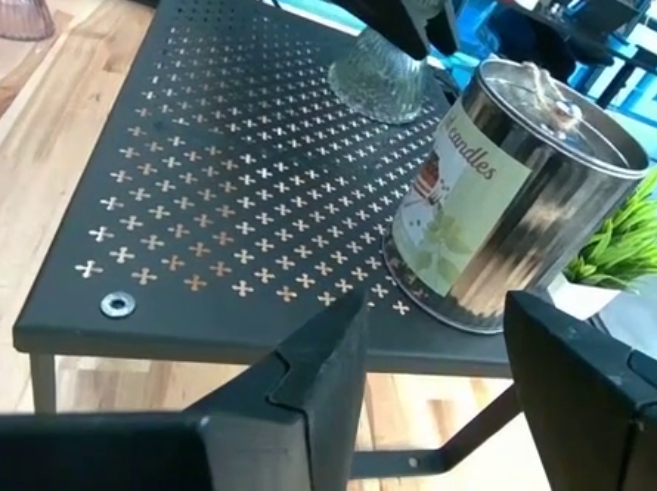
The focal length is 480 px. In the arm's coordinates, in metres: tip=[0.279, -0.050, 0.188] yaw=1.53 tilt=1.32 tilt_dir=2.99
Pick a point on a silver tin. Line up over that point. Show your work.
Silver tin: pixel (585, 159)
Spot straight below the gripper: (348, 449)
Offset right in the picture ≈ 0.045 m
Offset up in the picture ≈ 0.061 m
Picture right, in the arm's axes = (cos(yaw), sin(yaw)) = (cos(1.53), sin(1.53)) = (0.041, 0.999)
Picture up, in the arm's axes = (-sin(yaw), cos(yaw)) = (-0.999, 0.041)
Move = offset right · picture right + offset up · picture up = 0.045 · (0.041, 0.999) + 0.061 · (-0.999, 0.041) = (-0.059, 0.047) m
Goal = tip + move = (0.279, -0.050) + (-0.059, 0.047) = (0.220, -0.003) m
Distance to move = √((-0.059)² + 0.047²) = 0.075 m
Lined up already (within 0.02 m)? 0.075 ≥ 0.02, so no
